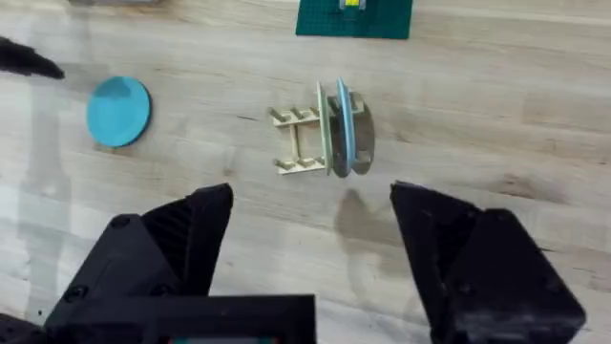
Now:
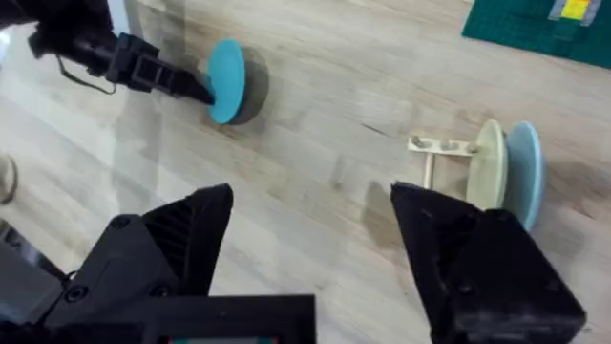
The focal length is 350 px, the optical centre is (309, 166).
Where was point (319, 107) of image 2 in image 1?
[199, 111]
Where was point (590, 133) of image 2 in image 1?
[394, 84]
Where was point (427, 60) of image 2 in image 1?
[275, 57]
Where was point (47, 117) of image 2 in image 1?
out of view
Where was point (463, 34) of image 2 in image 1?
[296, 33]
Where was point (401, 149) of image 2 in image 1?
[271, 128]
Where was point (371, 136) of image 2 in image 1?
[246, 124]
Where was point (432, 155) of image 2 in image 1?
[294, 126]
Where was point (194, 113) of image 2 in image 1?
[87, 144]
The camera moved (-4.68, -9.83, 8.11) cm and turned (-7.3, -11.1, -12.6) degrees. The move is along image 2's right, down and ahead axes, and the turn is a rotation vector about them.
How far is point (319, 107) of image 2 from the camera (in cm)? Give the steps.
In image 1: (199, 111)
Lens distortion: small
Without the rotation = (199, 111) rotated by (7.3, 11.1, 12.6) degrees = (287, 52)
Disparity in y = 52 - 107 = -55 px
Pixels from centre = 52 - 166 = -114 px
Depth = (focal length * move down - pixels from centre * move ahead) / disparity = (350 * (-9.83) - (-114) * 8.11) / (-55) = (-3440.5 - (-924.54)) / (-55) = -2515.96 / (-55) = 45.7 cm
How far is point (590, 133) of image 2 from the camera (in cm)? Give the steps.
In image 1: (394, 84)
Lens distortion: small
Without the rotation = (394, 84) rotated by (7.3, 11.1, 12.6) degrees = (498, 58)
Disparity in x = 498 - 590 = -92 px
Pixels from centre = 498 - 309 = 189 px
Depth = (focal length * move right - pixels from centre * move ahead) / disparity = (350 * (-4.68) - 189 * 8.11) / (-92) = (-1638 - 1532.79) / (-92) = -3170.79 / (-92) = 34.5 cm
